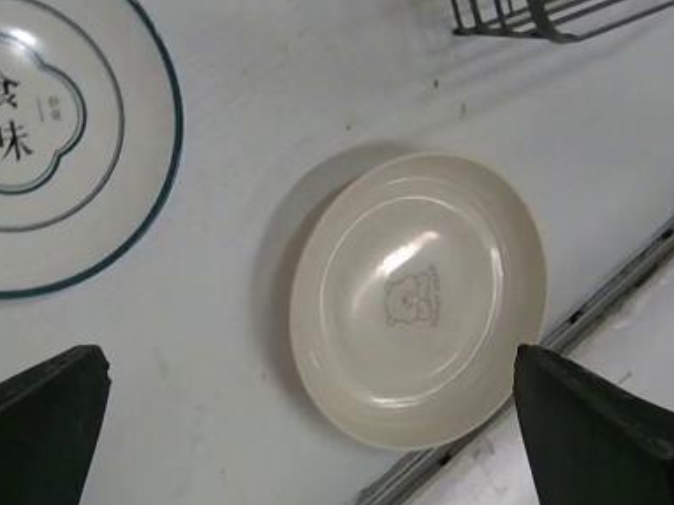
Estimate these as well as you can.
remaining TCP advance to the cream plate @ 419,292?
8.4 in.
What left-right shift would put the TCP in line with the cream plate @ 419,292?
I'd say 2.6 in right.
